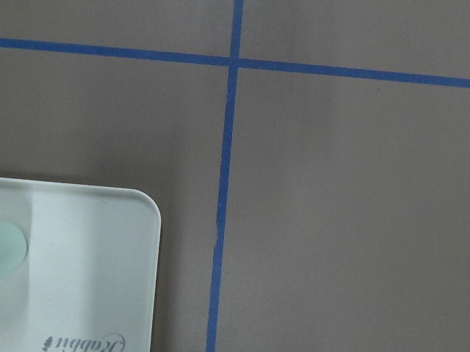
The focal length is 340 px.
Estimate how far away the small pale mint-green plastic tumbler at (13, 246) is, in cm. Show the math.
Real size ≈ 5.1 cm
Edge pixels: (13, 224), (13, 270)
Size in pixels = 270 - 224 = 46 px
Depth = focal length · real size / size in pixels = 340 · 5.1 / 46 = 37.7 cm
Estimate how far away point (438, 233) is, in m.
0.383
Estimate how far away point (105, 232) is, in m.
0.371
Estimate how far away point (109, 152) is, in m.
0.374
